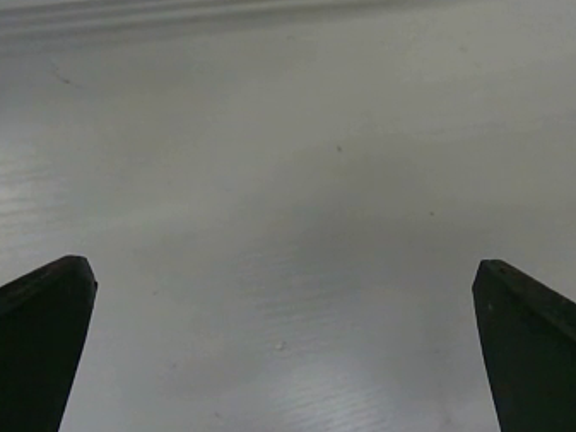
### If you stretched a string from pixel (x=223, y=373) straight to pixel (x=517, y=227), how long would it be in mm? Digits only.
151

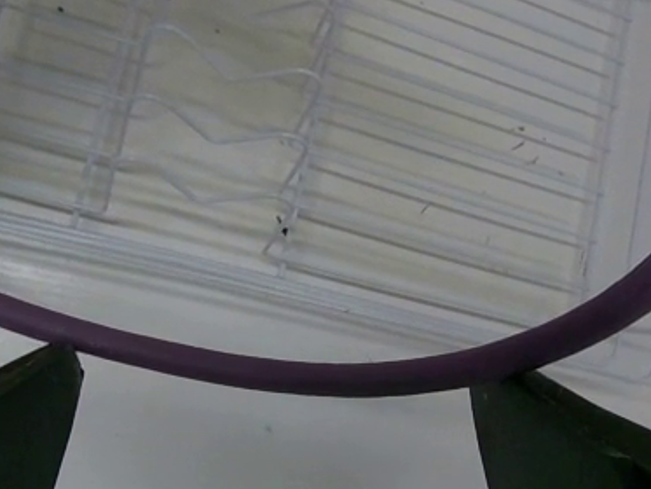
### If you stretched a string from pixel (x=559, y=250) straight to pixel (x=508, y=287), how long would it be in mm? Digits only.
45

